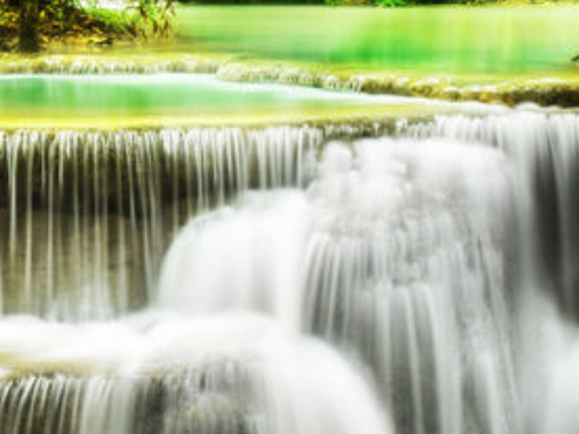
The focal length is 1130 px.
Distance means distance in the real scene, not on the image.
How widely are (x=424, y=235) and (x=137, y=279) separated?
153 cm

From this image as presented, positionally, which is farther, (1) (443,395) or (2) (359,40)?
(2) (359,40)

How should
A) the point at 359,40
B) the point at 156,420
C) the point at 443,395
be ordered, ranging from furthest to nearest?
1. the point at 359,40
2. the point at 443,395
3. the point at 156,420

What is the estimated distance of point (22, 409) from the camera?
4904mm

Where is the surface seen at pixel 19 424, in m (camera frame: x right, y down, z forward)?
(-1.18, 0.92, 4.88)

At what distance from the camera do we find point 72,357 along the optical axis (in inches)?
209

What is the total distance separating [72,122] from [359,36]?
7.37 meters

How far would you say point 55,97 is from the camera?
8.07 metres

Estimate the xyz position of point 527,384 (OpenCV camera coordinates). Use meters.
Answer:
(1.20, 0.87, 6.15)

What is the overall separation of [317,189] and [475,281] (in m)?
0.95

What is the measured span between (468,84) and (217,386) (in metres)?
3.24

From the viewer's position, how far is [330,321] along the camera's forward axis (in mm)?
5952

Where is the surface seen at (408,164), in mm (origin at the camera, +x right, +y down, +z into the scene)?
(623, -283, 6325)

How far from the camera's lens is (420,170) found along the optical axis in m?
6.33

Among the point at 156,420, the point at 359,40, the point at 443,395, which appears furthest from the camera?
the point at 359,40

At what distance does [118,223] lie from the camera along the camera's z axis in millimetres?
6053

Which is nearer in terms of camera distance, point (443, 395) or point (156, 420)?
point (156, 420)

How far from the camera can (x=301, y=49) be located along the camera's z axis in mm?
11318

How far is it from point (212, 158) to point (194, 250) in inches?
20.7

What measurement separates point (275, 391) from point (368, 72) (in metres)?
3.90

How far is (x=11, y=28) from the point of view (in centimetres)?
1117

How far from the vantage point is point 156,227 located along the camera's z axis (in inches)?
240
